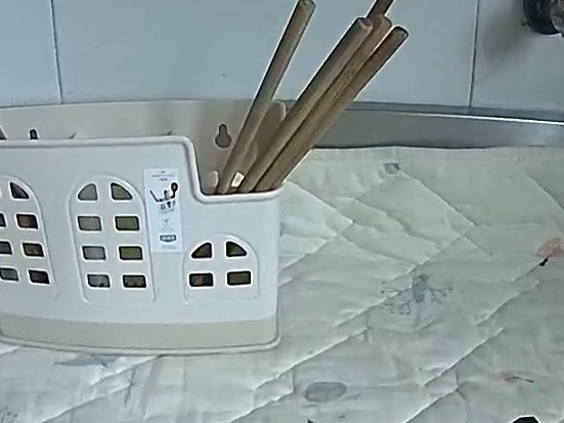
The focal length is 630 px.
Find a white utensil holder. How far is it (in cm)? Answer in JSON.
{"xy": [103, 245], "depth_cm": 35.7}
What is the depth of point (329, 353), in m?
0.39
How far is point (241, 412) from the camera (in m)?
0.34
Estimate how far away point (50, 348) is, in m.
0.40
